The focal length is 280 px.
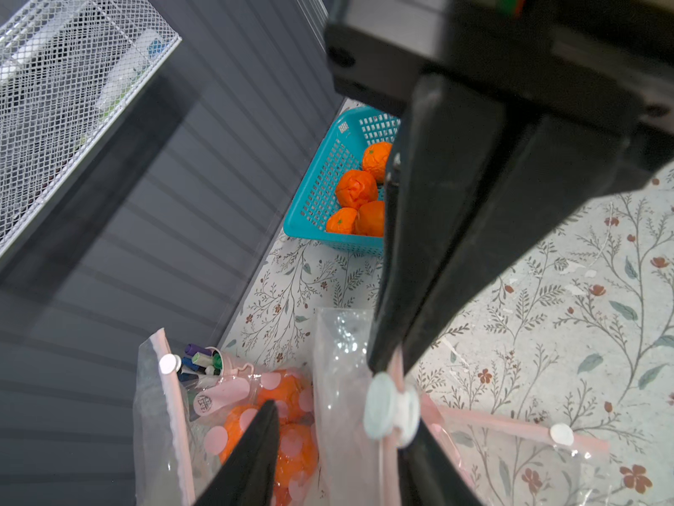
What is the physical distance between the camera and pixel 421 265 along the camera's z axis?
72 mm

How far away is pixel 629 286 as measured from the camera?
0.289 metres

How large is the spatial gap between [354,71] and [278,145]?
0.655 m

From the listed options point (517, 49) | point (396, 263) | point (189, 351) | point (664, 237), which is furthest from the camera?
point (189, 351)

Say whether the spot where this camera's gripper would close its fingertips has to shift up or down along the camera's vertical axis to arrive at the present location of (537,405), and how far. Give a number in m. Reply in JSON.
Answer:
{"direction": "down", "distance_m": 0.092}

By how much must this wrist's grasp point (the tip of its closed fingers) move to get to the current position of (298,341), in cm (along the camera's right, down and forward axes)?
(-6.5, 9.0, 38.5)

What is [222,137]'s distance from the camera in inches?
22.59

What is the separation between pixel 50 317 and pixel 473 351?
0.585 m

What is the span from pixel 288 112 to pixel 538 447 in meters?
0.717

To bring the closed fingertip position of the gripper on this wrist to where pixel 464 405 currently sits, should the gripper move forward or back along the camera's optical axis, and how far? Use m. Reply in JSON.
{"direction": "forward", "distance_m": 0.220}

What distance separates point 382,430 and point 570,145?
3.01 inches

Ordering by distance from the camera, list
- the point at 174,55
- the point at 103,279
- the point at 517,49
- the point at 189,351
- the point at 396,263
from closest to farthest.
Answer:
the point at 517,49 < the point at 396,263 < the point at 189,351 < the point at 103,279 < the point at 174,55

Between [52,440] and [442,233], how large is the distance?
638mm

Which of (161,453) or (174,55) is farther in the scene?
(174,55)

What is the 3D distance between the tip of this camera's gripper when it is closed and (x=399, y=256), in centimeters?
5.7

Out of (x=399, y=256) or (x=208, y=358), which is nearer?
(x=399, y=256)

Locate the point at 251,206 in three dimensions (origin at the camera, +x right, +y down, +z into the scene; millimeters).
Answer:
(-195, -98, 643)

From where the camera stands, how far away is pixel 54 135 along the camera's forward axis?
0.327 metres

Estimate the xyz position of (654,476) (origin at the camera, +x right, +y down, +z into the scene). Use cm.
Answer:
(25.2, 16.6, 22.8)

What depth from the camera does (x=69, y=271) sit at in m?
0.421

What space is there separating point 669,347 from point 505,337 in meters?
0.126

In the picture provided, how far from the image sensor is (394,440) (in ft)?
0.253

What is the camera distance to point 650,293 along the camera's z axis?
0.279 metres

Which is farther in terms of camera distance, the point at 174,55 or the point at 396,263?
the point at 174,55

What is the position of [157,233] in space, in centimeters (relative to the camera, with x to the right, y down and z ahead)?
(-32.2, -3.2, 50.6)

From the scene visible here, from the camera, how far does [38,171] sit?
0.309 m

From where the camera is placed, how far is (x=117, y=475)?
495 millimetres
